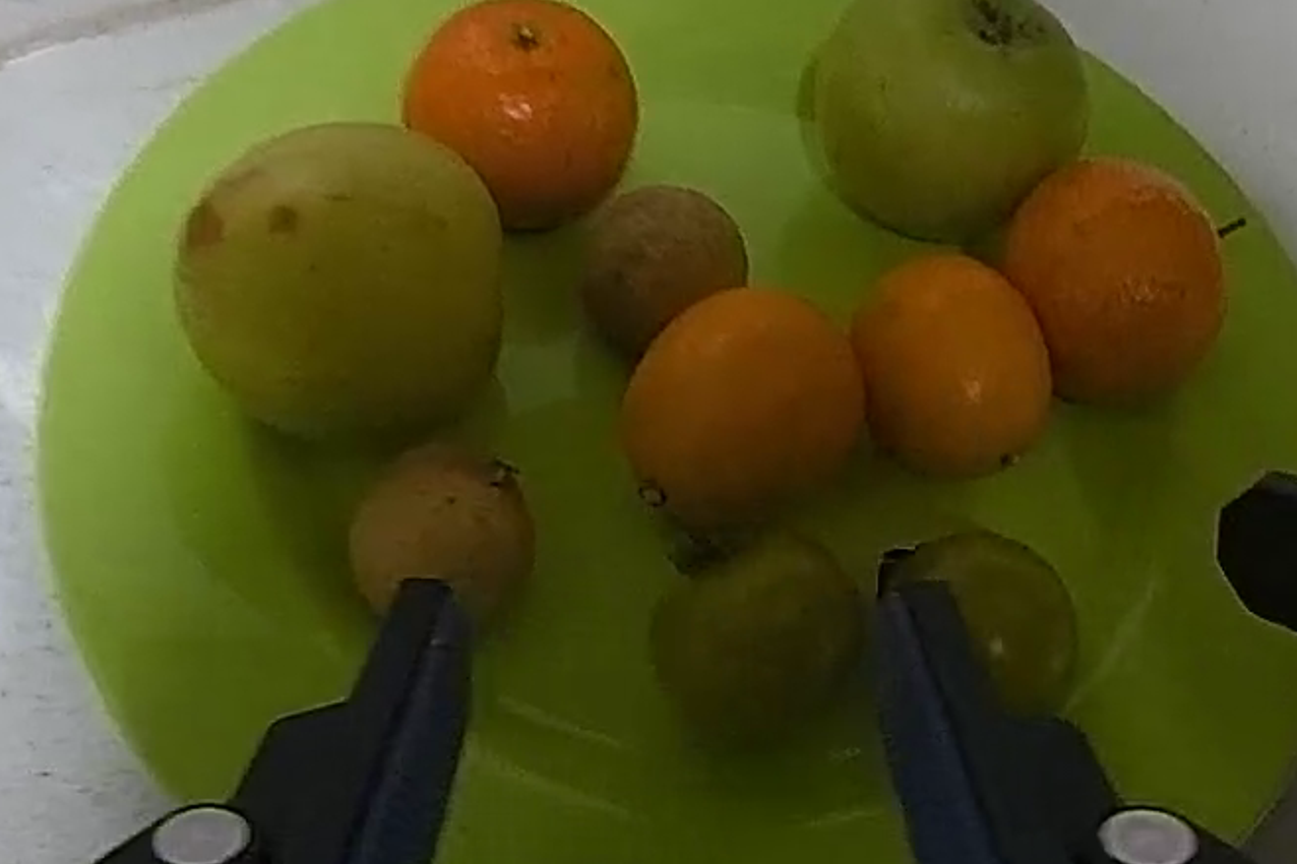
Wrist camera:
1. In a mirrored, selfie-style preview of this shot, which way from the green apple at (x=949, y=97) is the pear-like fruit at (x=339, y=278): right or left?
right
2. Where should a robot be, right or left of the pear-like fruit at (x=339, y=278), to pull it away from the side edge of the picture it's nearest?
right
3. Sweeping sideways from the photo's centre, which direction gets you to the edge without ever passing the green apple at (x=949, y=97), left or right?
left
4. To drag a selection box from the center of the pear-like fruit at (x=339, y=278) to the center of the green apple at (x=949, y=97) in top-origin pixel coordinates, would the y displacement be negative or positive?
negative
